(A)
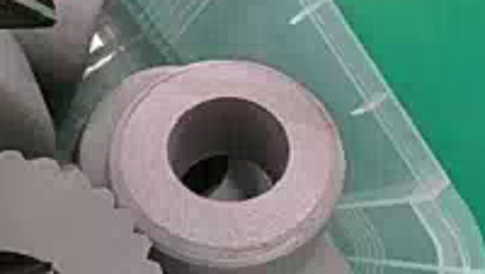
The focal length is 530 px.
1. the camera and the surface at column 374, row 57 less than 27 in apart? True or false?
True.
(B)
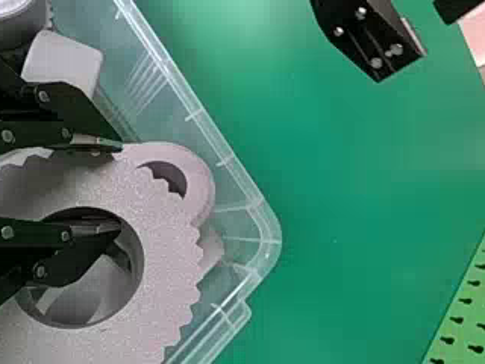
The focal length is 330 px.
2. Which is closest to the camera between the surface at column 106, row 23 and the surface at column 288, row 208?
The surface at column 106, row 23.
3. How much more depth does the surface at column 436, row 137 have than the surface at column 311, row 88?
6.3 in.
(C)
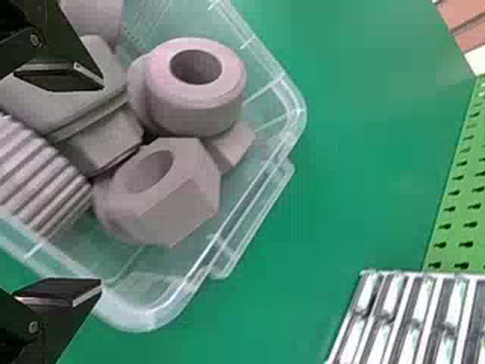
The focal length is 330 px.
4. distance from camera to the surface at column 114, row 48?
12.6 in.
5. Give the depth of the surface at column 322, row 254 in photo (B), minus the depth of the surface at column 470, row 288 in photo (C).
4.6 in.
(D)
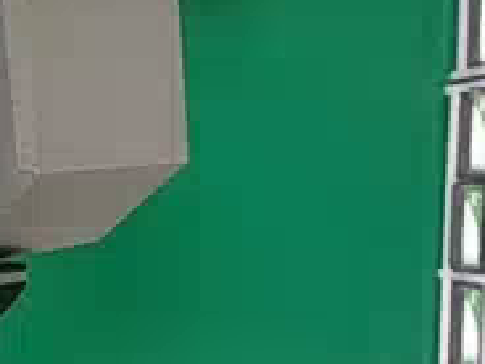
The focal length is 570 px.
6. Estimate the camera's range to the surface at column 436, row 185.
19.4 in.
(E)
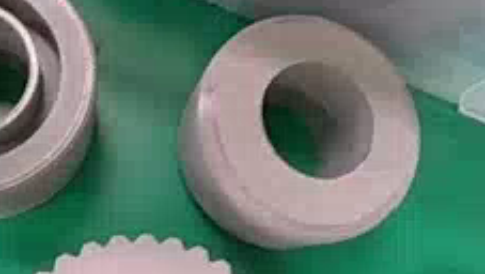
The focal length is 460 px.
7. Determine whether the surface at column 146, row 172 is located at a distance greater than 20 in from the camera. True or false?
False.
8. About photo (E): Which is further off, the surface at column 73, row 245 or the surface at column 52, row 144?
The surface at column 73, row 245.
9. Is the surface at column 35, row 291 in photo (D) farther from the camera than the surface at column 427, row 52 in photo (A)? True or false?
False.
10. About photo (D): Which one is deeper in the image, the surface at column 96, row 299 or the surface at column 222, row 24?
The surface at column 222, row 24.
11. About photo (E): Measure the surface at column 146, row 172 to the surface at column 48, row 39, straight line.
2.9 in.
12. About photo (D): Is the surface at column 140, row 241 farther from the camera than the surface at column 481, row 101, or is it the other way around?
The surface at column 481, row 101.
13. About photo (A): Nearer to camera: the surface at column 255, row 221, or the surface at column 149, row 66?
The surface at column 255, row 221.
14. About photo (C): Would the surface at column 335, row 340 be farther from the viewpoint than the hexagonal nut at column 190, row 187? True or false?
True.
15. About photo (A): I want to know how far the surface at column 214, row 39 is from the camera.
11.2 in.
